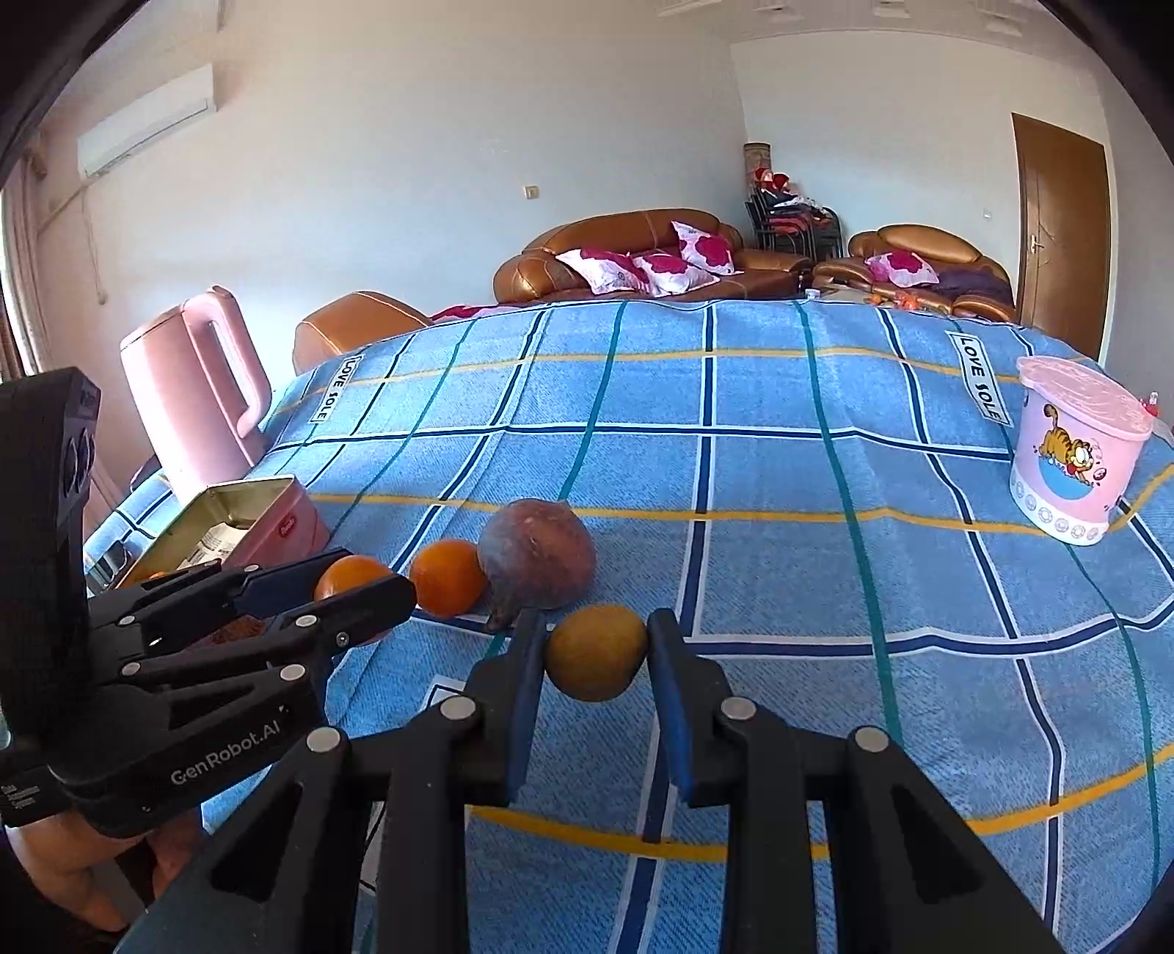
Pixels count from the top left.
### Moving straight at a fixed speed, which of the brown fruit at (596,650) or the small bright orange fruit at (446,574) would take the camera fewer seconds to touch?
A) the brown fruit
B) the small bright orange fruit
A

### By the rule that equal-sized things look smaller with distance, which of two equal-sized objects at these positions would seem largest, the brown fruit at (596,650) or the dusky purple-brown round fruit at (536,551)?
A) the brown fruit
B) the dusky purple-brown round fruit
A

